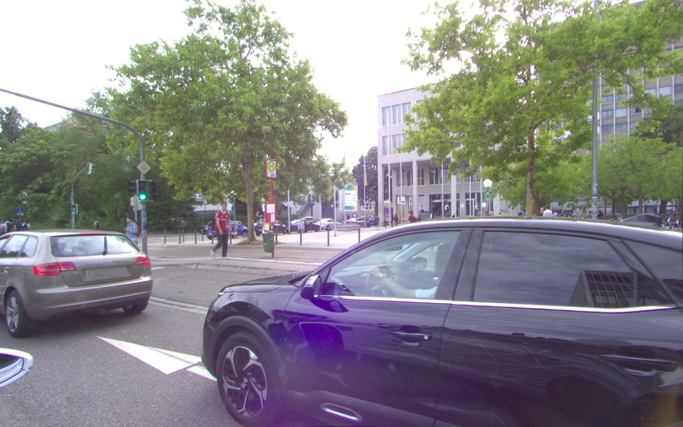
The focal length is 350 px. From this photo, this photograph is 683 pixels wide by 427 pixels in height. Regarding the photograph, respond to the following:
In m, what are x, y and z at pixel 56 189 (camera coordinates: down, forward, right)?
(-3.31, 39.51, -32.30)

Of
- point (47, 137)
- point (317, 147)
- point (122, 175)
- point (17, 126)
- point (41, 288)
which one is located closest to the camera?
point (41, 288)

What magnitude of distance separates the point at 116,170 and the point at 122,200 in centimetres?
549

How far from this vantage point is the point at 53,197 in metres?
38.2

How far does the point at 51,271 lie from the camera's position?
4.63 metres

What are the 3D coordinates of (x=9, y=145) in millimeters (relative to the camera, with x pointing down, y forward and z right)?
(-9744, 47461, -45150)

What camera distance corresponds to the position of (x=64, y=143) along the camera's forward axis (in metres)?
37.9

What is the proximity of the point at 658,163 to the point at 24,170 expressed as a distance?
6033 centimetres

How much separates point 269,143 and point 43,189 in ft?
156

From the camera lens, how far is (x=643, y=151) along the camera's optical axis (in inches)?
821

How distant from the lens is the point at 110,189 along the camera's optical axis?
44.6 metres

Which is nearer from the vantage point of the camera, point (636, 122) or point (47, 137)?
point (636, 122)

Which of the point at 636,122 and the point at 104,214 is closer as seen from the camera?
the point at 636,122

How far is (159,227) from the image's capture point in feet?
133

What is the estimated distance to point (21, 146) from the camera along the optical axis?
4815 centimetres

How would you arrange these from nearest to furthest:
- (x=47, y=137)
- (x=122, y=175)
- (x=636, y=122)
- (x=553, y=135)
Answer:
1. (x=636, y=122)
2. (x=553, y=135)
3. (x=122, y=175)
4. (x=47, y=137)

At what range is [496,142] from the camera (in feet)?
43.1

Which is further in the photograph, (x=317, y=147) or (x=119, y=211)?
(x=119, y=211)

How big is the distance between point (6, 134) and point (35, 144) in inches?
853

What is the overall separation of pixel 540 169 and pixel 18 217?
1896 inches

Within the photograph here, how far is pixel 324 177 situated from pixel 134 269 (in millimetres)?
15106

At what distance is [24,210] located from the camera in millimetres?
41656

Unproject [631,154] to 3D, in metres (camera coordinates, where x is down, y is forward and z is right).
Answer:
(-3.66, 20.40, 16.92)
